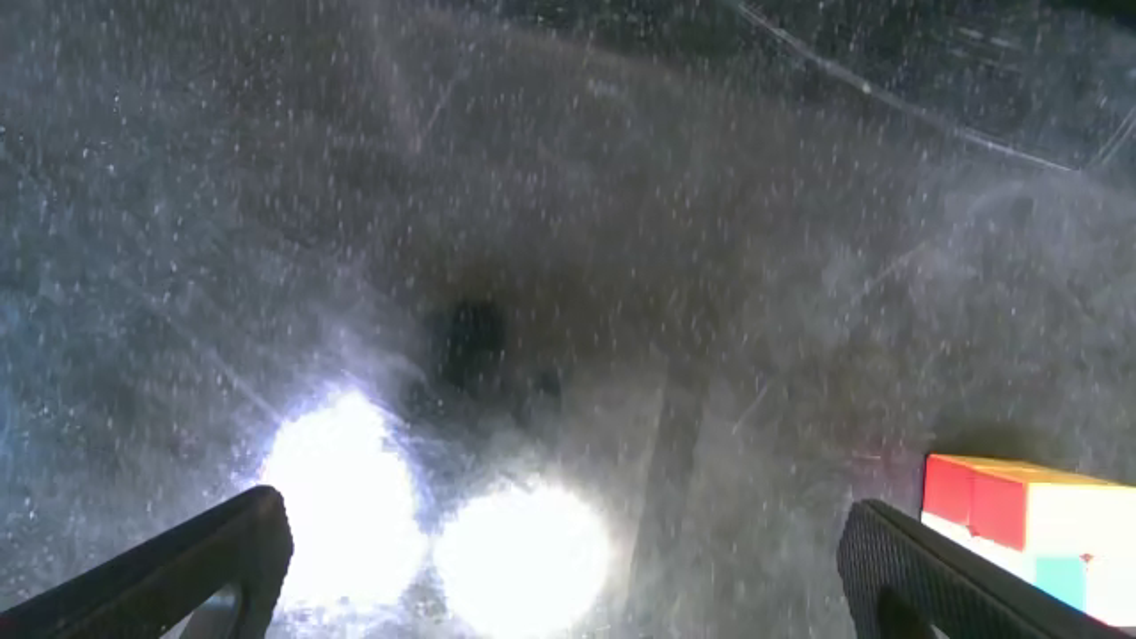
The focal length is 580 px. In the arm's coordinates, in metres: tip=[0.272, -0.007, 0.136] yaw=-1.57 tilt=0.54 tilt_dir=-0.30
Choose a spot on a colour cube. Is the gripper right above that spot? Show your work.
Colour cube: pixel (1041, 515)
Going straight down, the gripper lands at: (512, 410)
Offset right in the image: about 0.186 m
Offset up in the image: about -0.031 m
Image right, in the arm's axes = (cos(yaw), sin(yaw)) = (cos(-1.57), sin(-1.57)) = (0.001, -1.000)
Image up, in the arm's axes = (-sin(yaw), cos(yaw)) = (1.000, 0.001)
Move = offset right * image right + offset up * image up = 0.186 * (0.001, -1.000) + (-0.031) * (1.000, 0.001) = (-0.031, -0.186) m
Goal = tip + move = (0.272, -0.007) + (-0.031, -0.186) = (0.241, -0.193) m
Length of the move = sqrt((-0.031)^2 + (-0.186)^2) = 0.189 m
Lined up (within 0.02 m)? 0.189 >= 0.02, so no
